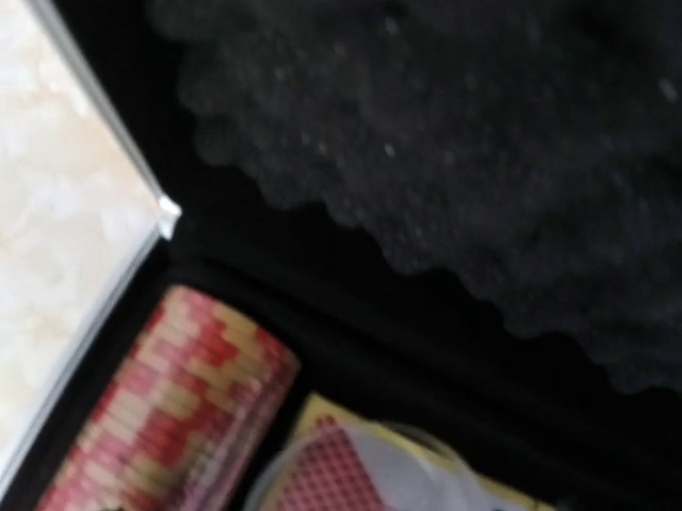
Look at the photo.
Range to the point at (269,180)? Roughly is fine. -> The camera is 5 inches from the point at (269,180).
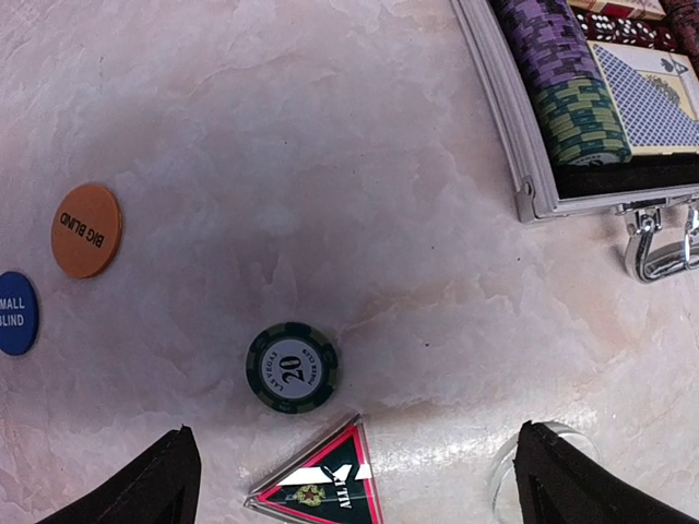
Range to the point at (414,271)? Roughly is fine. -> The camera is 6 inches from the point at (414,271).
